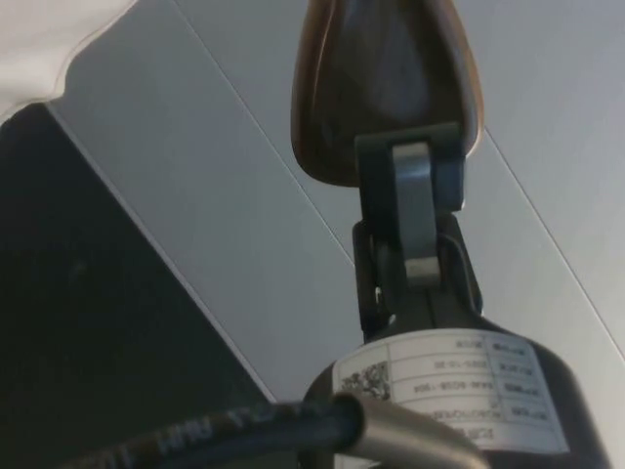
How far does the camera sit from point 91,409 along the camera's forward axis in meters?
1.191

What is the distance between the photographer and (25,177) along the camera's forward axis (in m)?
0.943

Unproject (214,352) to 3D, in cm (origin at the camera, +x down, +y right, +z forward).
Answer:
(20.9, -19.5, 115.7)

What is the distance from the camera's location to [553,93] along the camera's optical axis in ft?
2.619

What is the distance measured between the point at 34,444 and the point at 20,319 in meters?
0.282

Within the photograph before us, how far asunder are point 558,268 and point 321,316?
0.436 meters

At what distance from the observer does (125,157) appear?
3.116 ft

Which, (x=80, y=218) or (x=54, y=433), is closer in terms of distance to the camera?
(x=80, y=218)

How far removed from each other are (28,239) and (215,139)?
375mm

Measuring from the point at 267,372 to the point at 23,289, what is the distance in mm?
499

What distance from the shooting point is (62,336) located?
3.656 feet

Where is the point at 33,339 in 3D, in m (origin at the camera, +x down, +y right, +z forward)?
(0.177, -0.526, 1.123)

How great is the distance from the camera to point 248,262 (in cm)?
106.7

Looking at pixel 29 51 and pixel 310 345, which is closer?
pixel 29 51

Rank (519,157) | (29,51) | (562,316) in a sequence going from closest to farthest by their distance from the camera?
(29,51), (519,157), (562,316)

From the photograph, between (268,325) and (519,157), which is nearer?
(519,157)

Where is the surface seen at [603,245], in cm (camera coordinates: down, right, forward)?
(0.1, 44.3, 91.9)

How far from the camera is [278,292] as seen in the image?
1.110 metres

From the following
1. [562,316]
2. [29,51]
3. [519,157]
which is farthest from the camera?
[562,316]

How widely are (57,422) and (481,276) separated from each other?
2.853 ft

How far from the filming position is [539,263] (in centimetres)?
98.1

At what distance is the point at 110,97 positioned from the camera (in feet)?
2.881

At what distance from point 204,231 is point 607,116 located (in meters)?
0.645
